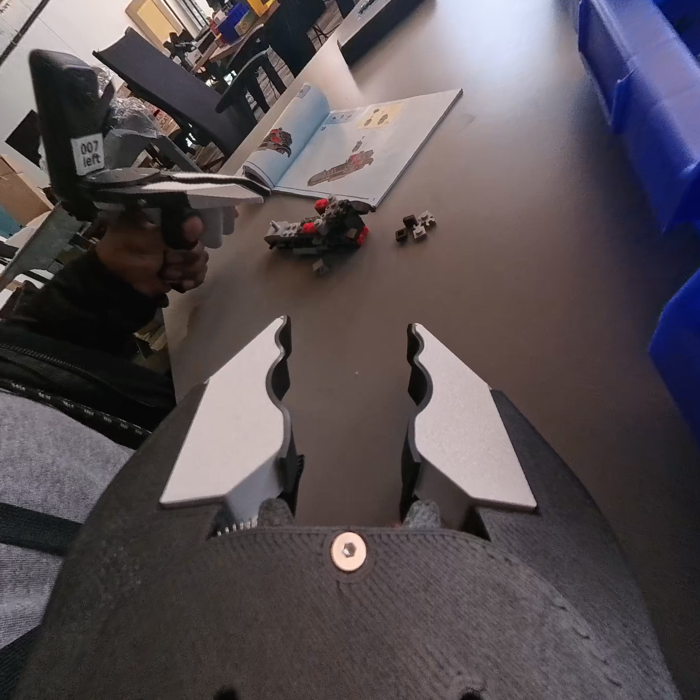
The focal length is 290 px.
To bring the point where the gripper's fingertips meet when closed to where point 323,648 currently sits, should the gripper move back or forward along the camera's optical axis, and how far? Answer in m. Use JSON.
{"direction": "back", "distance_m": 0.112}

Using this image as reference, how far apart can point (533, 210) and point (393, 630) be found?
0.654ft

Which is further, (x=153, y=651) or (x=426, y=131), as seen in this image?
(x=426, y=131)

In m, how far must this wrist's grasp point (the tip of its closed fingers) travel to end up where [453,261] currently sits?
0.083

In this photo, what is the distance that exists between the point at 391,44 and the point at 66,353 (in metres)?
0.510

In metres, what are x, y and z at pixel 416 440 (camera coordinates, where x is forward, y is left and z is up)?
(0.075, -0.017, -0.023)

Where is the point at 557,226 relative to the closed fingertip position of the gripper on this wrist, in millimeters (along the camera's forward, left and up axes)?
(3, -112, 51)

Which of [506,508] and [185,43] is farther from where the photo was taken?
[185,43]

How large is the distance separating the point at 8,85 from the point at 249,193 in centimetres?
667.7

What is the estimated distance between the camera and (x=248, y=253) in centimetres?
34.3

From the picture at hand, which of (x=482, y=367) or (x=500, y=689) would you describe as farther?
(x=482, y=367)

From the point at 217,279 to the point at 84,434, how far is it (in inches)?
8.09

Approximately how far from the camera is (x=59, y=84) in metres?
0.224

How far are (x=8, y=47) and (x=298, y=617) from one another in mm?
7158

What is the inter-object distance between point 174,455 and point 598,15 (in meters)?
0.245

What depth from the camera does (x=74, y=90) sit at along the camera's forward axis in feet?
0.766

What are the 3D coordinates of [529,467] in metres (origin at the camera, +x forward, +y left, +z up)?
(0.070, -0.043, -0.028)

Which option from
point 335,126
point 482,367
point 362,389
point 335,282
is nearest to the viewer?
point 482,367

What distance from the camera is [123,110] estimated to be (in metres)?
1.314

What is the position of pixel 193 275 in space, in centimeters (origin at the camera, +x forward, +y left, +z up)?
(33.5, 17.9, 8.5)

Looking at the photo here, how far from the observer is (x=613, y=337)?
123 millimetres

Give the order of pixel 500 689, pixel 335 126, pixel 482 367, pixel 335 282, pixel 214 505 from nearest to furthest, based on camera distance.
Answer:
pixel 500 689 < pixel 214 505 < pixel 482 367 < pixel 335 282 < pixel 335 126

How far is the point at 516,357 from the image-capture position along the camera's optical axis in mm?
140

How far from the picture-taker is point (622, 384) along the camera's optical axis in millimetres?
115

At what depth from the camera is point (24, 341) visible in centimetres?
26.9

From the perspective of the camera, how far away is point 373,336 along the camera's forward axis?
192 millimetres

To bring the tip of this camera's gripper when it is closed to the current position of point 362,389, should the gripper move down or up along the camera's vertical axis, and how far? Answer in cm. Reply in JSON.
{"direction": "down", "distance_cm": 3.9}
